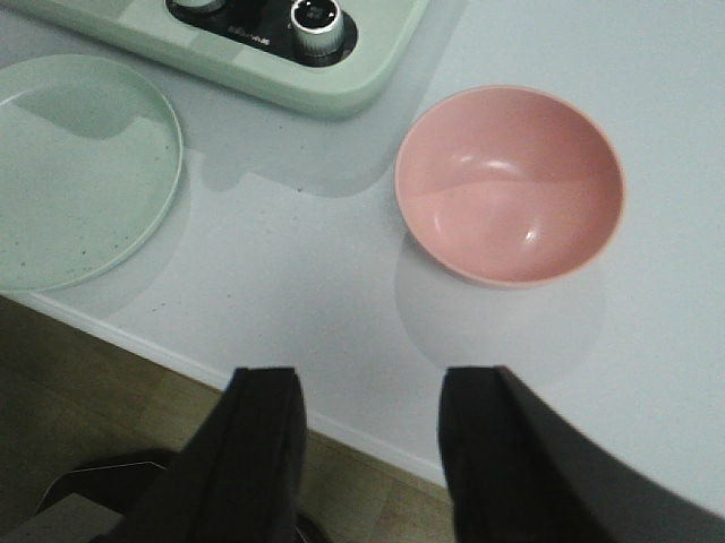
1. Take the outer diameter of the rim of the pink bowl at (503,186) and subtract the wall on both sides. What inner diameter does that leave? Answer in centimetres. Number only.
11.9
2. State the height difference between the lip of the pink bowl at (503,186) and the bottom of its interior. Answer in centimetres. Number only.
4.8
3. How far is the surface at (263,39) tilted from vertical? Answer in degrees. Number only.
85
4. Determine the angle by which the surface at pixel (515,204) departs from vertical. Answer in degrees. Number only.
81
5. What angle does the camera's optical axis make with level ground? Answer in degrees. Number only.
70
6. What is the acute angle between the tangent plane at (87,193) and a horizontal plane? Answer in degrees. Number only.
1
